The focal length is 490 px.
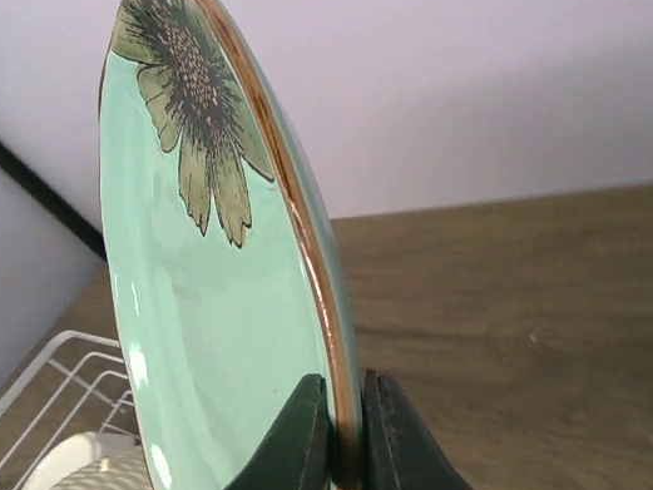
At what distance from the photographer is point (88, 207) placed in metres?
0.914

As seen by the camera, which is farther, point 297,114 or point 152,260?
point 297,114

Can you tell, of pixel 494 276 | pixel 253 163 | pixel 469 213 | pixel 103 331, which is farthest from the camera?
pixel 103 331

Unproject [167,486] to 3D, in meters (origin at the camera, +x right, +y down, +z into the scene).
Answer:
(-0.064, 0.097, 0.200)

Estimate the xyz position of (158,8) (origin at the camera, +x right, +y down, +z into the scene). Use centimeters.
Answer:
(-4.4, -6.3, 12.7)

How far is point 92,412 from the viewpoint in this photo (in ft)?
2.044

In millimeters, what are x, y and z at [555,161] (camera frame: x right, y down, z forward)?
(216, -79, 450)

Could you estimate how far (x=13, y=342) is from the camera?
87.4cm

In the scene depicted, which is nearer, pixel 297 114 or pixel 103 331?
pixel 297 114

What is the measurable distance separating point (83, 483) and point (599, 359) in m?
0.365

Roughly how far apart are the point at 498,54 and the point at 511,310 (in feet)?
0.705

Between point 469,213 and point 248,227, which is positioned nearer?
point 248,227

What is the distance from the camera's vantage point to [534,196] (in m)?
0.490

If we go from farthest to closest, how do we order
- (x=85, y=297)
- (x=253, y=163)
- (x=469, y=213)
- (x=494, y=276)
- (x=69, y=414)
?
(x=85, y=297) → (x=69, y=414) → (x=469, y=213) → (x=494, y=276) → (x=253, y=163)

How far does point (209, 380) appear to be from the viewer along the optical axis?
0.173 metres

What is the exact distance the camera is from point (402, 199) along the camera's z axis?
57.2 cm

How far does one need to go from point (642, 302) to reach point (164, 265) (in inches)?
13.50

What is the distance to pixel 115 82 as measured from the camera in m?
0.175

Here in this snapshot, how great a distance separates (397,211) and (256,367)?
0.468 metres

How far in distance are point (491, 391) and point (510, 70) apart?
0.859 feet

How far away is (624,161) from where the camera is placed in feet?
1.386

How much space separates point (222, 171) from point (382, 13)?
1.088 ft

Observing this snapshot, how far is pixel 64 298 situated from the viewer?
3.098ft
